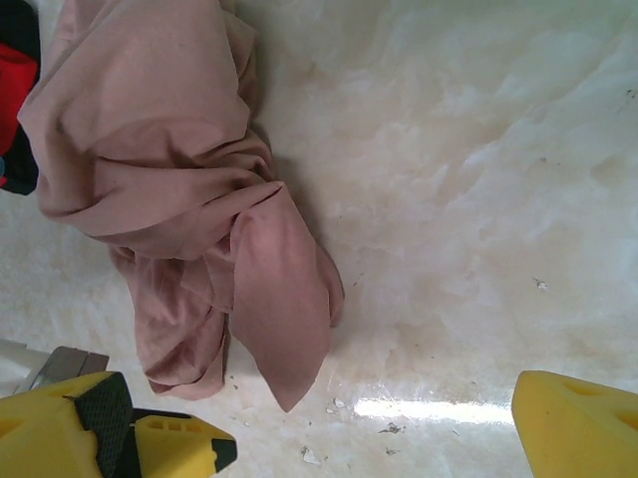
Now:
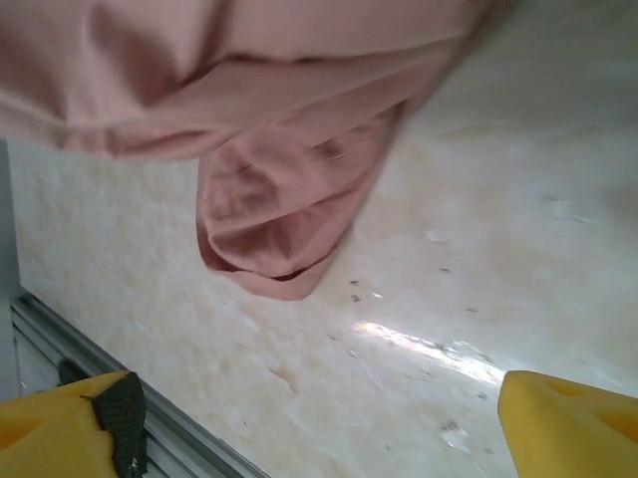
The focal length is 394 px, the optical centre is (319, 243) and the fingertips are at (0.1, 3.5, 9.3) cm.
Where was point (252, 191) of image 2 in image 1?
[159, 334]
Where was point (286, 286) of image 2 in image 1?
[201, 384]
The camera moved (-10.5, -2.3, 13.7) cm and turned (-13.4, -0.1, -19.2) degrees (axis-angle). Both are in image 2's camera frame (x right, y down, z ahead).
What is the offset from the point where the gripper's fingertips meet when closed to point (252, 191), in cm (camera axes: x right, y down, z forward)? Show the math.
Match in image 1: (159, 334)
Lens distortion: small
Without the rotation = (159, 334) rotated by (13.4, 0.1, 19.2) degrees = (156, 185)
Parallax in x = 156 - 252 = -96 px
Pixels from centre = 156 - 319 = -163 px
Depth = (focal length * move right - pixels from centre * move ahead) / parallax = (394 * (-10.5) - (-163) * 13.7) / (-96) = (-4137 - (-2233.1)) / (-96) = -1903.9 / (-96) = 19.8 cm
Right of the camera = (x - centre x) * depth / focal length = (252 - 319) * 19.8 / 394 = -3.4 cm
Down from the camera = (y - centre y) * depth / focal length = (191 - 243) * 19.8 / 394 = -2.6 cm
From the fingertips = (right, down, depth) - fingertips = (-3.4, -2.6, 19.8) - (0.1, 3.5, 9.3) = (-3.5, -6.1, 10.5) cm
Between the fingers? no
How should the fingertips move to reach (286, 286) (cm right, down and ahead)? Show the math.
Match in image 1: (201, 384)
Lens distortion: small
Without the rotation = (201, 384) rotated by (13.4, 0.1, 19.2) degrees = (183, 244)
Parallax in x = 183 - 286 = -103 px
Pixels from centre = 183 - 319 = -136 px
Depth = (focal length * move right - pixels from centre * move ahead) / parallax = (394 * (-10.5) - (-136) * 13.7) / (-103) = (-4137 - (-1863.2)) / (-103) = -2273.8 / (-103) = 22.1 cm
Right of the camera = (x - centre x) * depth / focal length = (286 - 319) * 22.1 / 394 = -1.9 cm
Down from the camera = (y - centre y) * depth / focal length = (286 - 243) * 22.1 / 394 = 2.4 cm
From the fingertips = (right, down, depth) - fingertips = (-1.9, 2.4, 22.1) - (0.1, 3.5, 9.3) = (-2.0, -1.1, 12.8) cm
Between the fingers? no
